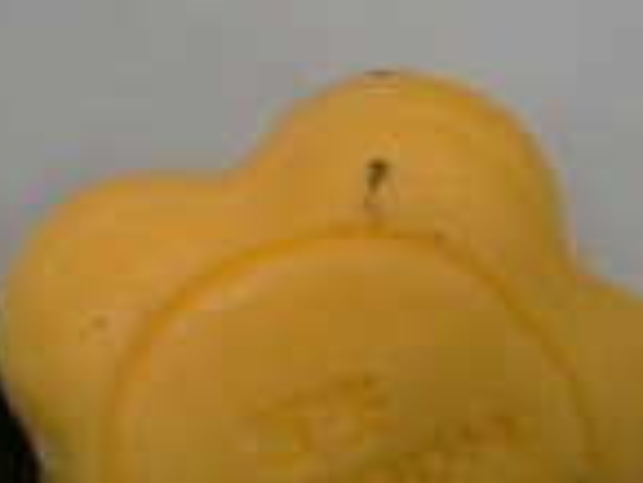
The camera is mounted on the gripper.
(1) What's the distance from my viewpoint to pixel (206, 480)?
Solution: approx. 6.8 centimeters
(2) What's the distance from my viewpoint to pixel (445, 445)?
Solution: approx. 6.9 centimeters
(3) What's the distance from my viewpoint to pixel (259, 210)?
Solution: approx. 7.3 centimeters
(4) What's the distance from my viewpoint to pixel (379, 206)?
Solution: approx. 7.1 centimeters
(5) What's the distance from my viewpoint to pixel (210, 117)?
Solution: approx. 14.0 centimeters
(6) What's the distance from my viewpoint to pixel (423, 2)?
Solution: approx. 14.8 centimeters
